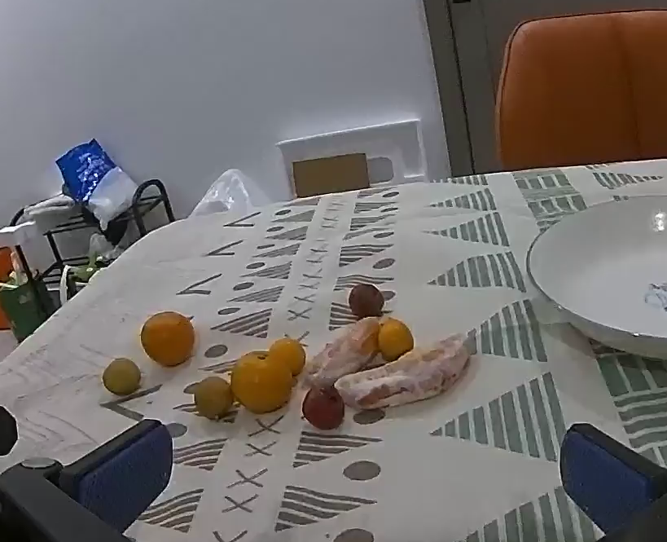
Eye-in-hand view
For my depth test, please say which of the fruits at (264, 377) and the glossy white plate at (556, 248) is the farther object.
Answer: The glossy white plate.
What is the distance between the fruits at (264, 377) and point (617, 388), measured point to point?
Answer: 20.8 centimetres.
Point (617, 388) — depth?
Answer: 31.4 centimetres.
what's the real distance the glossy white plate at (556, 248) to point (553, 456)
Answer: 18.4 centimetres.
